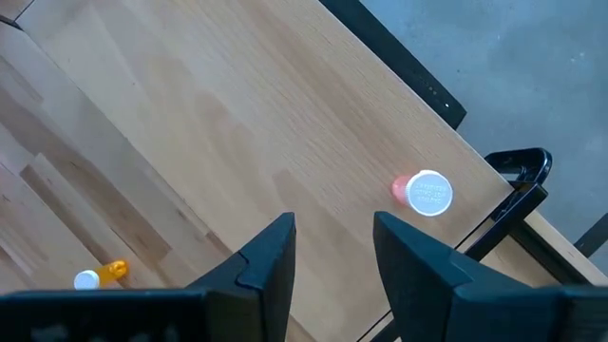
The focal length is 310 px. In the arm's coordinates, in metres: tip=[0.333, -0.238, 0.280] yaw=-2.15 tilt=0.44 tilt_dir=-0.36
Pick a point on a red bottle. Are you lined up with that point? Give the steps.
Red bottle: at (426, 193)
Spot straight below the gripper: (341, 206)
Offset right in the image ≈ 0.051 m
Offset up in the image ≈ 0.010 m
Image right, in the arm's axes = (cos(yaw), sin(yaw)) = (cos(-2.15), sin(-2.15)) = (-0.547, -0.837)
Image up, in the arm's axes = (-sin(yaw), cos(yaw)) = (0.837, -0.547)
Move = offset right * image right + offset up * image up = 0.051 * (-0.547, -0.837) + 0.010 * (0.837, -0.547) = (-0.020, -0.048) m
Target = tip + move = (0.333, -0.238) + (-0.020, -0.048) = (0.313, -0.286) m
Distance to move = sqrt((-0.020)^2 + (-0.048)^2) = 0.052 m
Lined up (within 0.02 m)? 0.052 >= 0.02, so no
